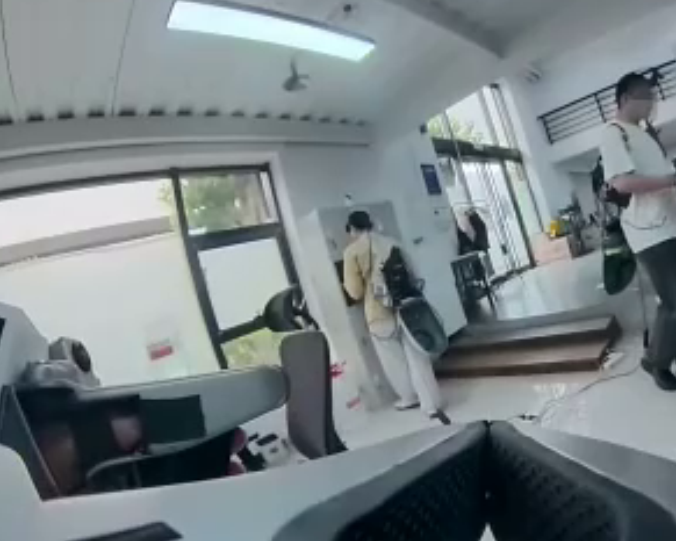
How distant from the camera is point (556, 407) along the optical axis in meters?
1.77

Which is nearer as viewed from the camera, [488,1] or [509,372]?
[488,1]

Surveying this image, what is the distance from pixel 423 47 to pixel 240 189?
6.865 ft

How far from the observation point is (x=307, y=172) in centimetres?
356.1

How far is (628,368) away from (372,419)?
6.668 ft

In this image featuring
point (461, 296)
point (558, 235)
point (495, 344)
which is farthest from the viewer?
point (558, 235)

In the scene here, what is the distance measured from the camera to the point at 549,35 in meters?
2.12

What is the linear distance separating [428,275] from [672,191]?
267.1 cm

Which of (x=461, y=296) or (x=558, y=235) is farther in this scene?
(x=558, y=235)

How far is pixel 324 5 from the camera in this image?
2.01 metres

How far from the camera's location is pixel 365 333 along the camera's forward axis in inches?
122.55

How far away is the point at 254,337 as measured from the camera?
339.2 centimetres

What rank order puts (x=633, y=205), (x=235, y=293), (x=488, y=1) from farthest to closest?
(x=235, y=293)
(x=488, y=1)
(x=633, y=205)

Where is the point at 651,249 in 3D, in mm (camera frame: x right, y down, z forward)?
(1443, -91, 1189)

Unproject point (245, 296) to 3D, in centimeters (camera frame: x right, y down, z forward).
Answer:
(-84.7, 22.9, 341.3)

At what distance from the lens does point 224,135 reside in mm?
3109

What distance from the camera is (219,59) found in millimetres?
2374

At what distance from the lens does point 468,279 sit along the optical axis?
4.24m

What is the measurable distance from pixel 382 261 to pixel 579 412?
1.73 metres

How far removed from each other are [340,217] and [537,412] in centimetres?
223.5

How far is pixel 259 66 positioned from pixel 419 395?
8.929 feet

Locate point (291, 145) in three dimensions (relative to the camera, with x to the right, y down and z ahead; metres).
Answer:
(-0.498, -1.205, 3.518)
